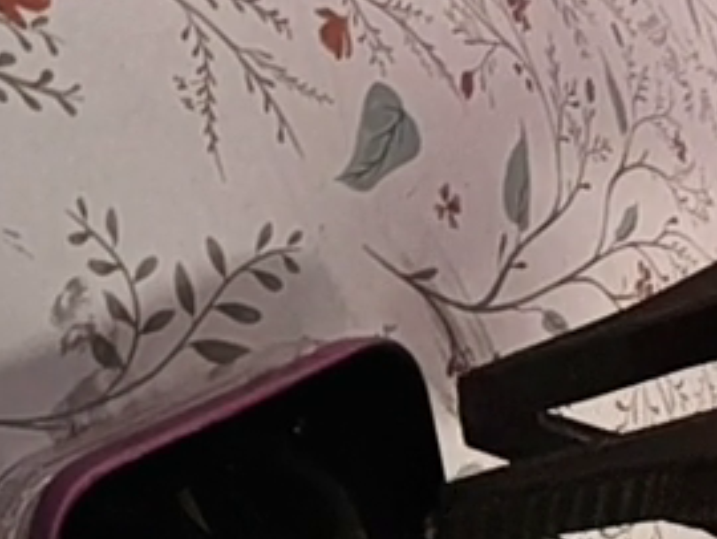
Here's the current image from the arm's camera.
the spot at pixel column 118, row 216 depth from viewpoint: 5.4 inches
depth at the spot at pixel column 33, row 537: 4.0 inches
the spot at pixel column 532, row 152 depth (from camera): 10.0 inches
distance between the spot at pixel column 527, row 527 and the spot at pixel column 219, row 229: 2.8 inches
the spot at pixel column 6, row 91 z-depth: 4.9 inches
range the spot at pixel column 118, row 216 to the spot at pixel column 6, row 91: 1.0 inches
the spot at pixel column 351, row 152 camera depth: 7.4 inches
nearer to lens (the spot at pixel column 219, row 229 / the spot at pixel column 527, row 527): The spot at pixel column 527, row 527
